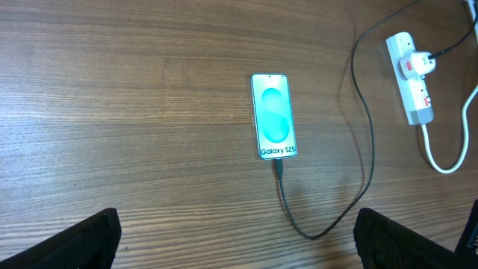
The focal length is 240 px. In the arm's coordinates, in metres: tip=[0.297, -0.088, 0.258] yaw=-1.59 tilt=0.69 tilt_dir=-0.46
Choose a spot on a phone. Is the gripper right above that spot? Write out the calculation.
Phone: at (271, 93)
Where the gripper would land: (176, 185)
Offset right in the image ≈ 0.150 m
Offset up in the image ≈ 0.155 m
Image right, in the arm's axes = (cos(yaw), sin(yaw)) = (cos(-1.59), sin(-1.59)) = (-0.019, -1.000)
Image up, in the arm's axes = (-sin(yaw), cos(yaw)) = (1.000, -0.019)
Move = offset right × image right + offset up × image up = 0.150 × (-0.019, -1.000) + 0.155 × (1.000, -0.019) = (0.152, -0.153) m
New position = tip + move = (0.297, -0.088) + (0.152, -0.153) = (0.449, -0.241) m
Distance to move = √(0.152² + (-0.153)²) = 0.216 m
Lined up (within 0.02 m)? 0.216 ≥ 0.02, so no
